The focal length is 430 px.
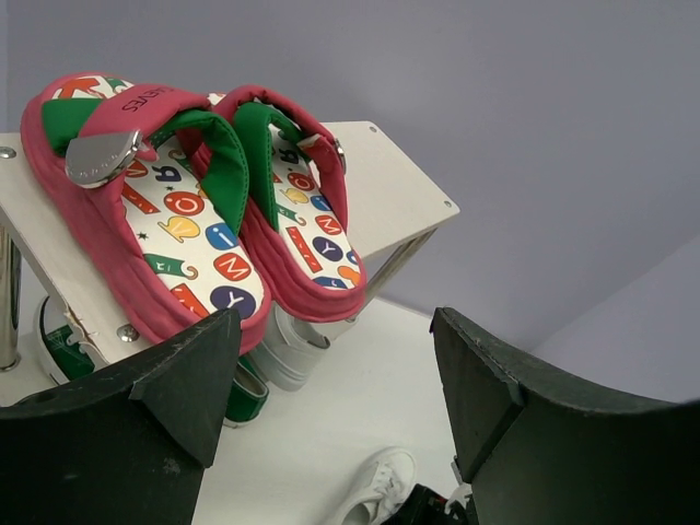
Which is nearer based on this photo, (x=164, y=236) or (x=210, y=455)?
(x=210, y=455)

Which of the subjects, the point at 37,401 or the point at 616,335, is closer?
the point at 37,401

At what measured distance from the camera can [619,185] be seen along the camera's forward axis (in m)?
0.750

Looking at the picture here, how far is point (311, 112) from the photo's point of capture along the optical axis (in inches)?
25.45

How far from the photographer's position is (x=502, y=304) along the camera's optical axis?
3.207 ft

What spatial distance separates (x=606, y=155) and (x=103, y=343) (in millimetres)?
768

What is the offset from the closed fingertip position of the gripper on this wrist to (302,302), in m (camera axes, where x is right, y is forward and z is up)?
(-0.029, 0.143, -0.007)

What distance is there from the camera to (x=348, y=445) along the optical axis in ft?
2.169

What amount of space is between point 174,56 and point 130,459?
63.8 cm

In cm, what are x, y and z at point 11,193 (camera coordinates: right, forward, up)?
(-20.9, 25.9, 4.6)

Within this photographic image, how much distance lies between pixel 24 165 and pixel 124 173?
104 mm

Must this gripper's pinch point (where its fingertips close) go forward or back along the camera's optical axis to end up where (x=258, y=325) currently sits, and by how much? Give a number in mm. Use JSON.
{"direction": "forward", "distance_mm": 97}

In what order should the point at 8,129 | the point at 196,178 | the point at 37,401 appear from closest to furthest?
the point at 37,401 → the point at 196,178 → the point at 8,129

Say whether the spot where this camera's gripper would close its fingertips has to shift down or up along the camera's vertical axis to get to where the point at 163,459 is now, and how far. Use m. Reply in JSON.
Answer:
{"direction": "down", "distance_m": 0.024}

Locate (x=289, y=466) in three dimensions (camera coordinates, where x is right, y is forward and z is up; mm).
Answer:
(-88, 590, -274)

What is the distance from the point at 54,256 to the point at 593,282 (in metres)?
0.978

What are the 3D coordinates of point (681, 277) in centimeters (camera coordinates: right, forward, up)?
(64.9, 83.5, -1.7)

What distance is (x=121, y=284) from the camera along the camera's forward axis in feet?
0.778

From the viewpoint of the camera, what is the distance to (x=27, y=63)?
1.928 ft

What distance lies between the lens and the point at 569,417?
0.059m

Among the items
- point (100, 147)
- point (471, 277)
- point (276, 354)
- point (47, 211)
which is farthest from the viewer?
point (471, 277)

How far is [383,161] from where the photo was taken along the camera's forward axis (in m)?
0.567

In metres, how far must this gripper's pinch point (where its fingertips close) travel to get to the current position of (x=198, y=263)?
0.133

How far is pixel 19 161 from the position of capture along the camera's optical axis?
0.275 metres

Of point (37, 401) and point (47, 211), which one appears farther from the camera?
point (47, 211)

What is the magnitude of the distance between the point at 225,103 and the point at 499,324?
2.879 feet

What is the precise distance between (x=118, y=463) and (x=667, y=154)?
34.56 inches
